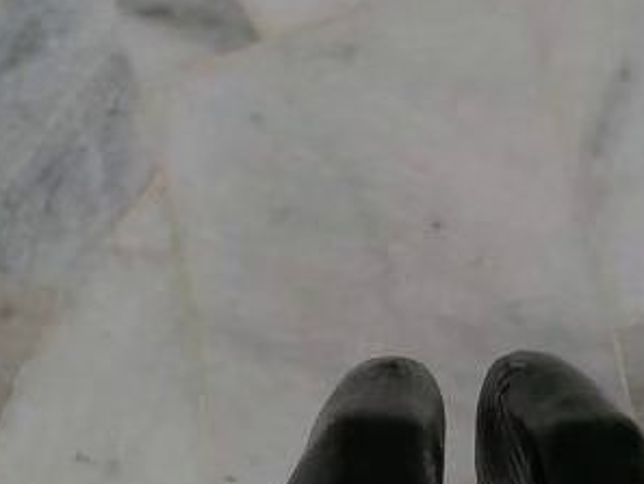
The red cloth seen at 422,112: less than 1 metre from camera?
Not in frame.
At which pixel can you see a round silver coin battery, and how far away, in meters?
Not in view.
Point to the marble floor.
348,133
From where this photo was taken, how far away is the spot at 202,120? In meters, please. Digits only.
0.744
